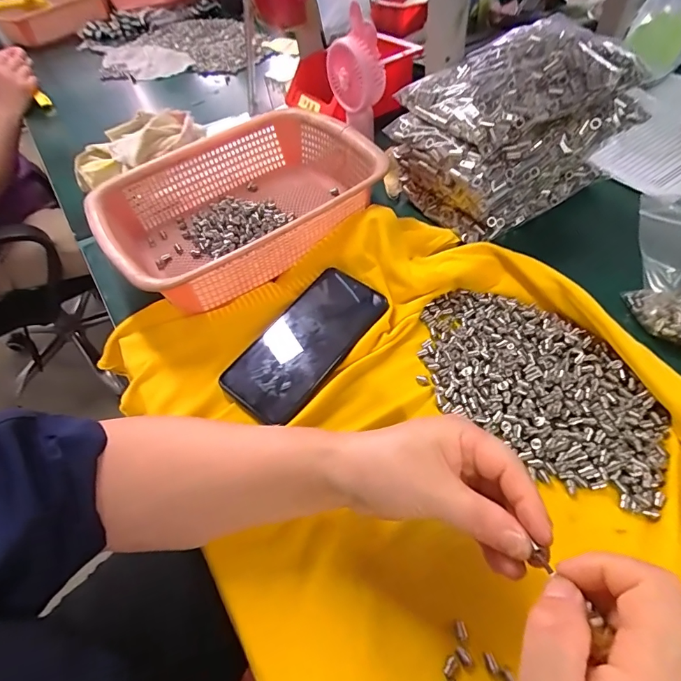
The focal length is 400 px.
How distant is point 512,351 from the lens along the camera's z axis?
13.53 inches

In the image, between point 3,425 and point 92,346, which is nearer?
point 3,425

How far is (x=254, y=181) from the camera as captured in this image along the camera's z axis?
54.1 cm

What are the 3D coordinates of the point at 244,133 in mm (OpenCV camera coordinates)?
(-119, -257, 500)

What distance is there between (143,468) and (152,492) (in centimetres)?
1.7

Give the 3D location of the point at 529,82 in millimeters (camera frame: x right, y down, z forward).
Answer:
(176, -241, 372)

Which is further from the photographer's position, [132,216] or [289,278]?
[132,216]

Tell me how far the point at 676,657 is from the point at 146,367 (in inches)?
15.58

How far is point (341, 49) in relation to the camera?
0.45 m

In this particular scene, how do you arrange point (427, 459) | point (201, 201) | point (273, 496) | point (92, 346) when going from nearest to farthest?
point (427, 459) < point (273, 496) < point (201, 201) < point (92, 346)

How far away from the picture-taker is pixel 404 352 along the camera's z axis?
37.3cm

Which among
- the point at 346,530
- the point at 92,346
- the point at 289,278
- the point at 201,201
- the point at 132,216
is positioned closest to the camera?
the point at 346,530

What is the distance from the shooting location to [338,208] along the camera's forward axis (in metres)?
0.40

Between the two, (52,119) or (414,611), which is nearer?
(414,611)

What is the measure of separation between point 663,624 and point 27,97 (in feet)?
3.69

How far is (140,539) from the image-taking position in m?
0.26

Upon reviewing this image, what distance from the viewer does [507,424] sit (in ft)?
1.02

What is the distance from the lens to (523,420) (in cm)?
31.1

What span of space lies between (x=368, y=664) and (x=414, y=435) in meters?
0.14

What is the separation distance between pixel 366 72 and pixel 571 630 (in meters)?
0.53

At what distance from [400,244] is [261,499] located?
0.28 meters

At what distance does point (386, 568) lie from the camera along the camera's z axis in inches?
10.60

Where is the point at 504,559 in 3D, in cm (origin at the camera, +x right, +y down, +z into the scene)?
(8.2, 10.9, 19.7)
